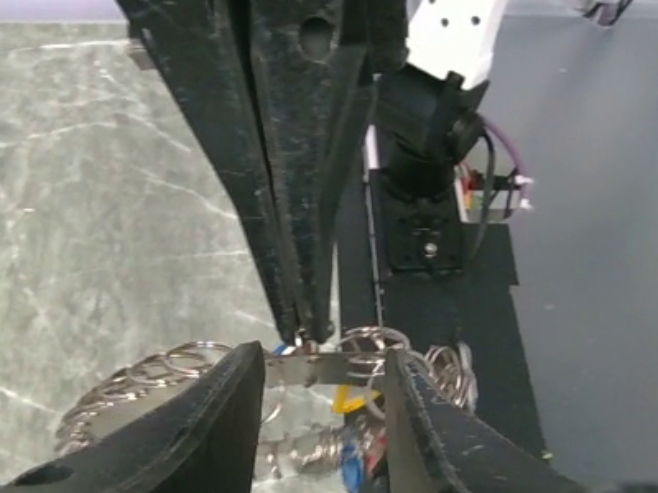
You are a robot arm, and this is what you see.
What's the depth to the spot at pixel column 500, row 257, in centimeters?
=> 57.3cm
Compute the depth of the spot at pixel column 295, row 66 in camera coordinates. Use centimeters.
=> 13.1cm
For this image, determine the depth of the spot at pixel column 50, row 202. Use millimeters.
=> 598mm
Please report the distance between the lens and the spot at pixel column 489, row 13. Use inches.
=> 17.6in
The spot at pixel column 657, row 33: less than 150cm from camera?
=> yep
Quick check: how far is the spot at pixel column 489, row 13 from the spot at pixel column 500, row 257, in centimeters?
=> 21.5cm
